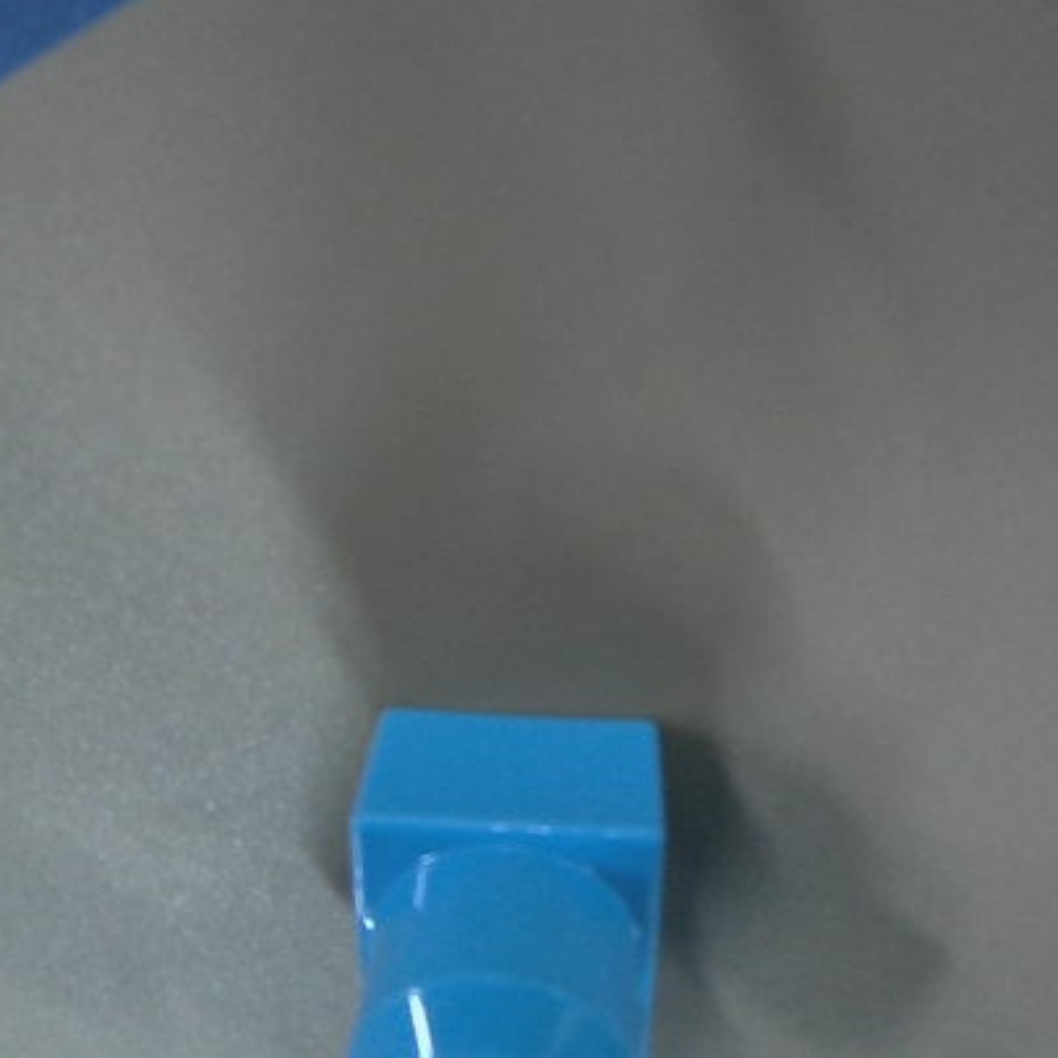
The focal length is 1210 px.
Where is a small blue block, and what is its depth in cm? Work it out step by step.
Pixel: (502, 834)
Edges: (353, 884), (659, 884)
Size in the image = 659 - 353 = 306 px
Physical size ~ 2.5 cm
Depth = focal length * physical size / size in the image = 1210 * 2.5 / 306 = 9.9 cm
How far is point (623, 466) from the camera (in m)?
0.110
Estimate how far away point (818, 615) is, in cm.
11.4
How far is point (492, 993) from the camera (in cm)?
8.5
